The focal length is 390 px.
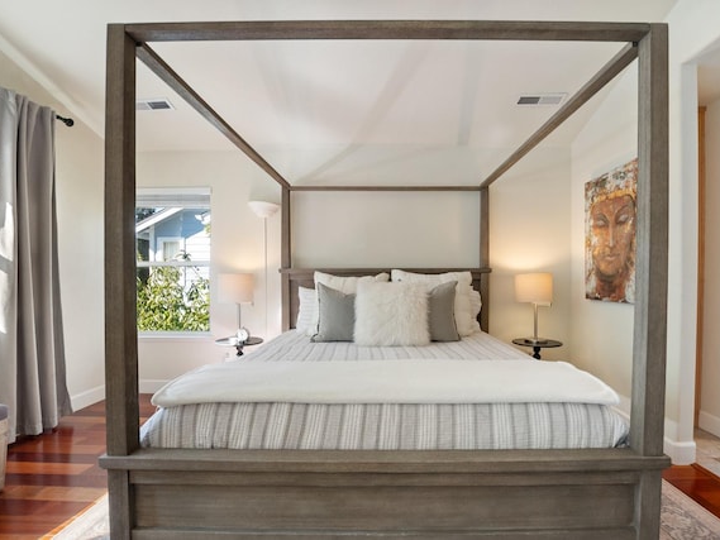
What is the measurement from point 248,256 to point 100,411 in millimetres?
1727

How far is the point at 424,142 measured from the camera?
3.55 m

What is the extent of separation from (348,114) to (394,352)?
6.49ft

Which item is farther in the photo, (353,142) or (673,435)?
(353,142)

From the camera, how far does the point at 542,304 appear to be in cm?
323

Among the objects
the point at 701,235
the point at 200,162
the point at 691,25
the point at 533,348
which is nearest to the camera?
the point at 691,25

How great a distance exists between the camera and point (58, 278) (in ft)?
10.00

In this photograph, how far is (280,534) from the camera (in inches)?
48.2

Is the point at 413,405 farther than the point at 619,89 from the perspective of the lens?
No

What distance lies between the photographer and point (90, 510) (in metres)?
1.90

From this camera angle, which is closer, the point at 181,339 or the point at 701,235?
the point at 701,235

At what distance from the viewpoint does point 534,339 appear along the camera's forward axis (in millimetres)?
3228

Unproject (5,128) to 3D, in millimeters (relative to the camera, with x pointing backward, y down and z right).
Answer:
(-2665, -922, -2296)

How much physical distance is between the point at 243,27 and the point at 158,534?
1.56 metres

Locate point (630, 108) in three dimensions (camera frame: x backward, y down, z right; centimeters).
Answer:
(-278, -118, 197)

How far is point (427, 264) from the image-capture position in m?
3.54

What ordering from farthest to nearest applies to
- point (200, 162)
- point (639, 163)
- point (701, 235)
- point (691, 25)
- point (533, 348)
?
point (200, 162), point (533, 348), point (701, 235), point (691, 25), point (639, 163)

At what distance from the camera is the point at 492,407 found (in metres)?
1.33

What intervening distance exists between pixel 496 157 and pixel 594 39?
251 cm

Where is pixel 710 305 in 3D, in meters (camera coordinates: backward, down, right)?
(-2.57, 0.24, 2.38)

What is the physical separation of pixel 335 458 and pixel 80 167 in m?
3.45

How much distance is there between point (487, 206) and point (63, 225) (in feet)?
11.5

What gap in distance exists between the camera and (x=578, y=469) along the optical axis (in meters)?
1.18
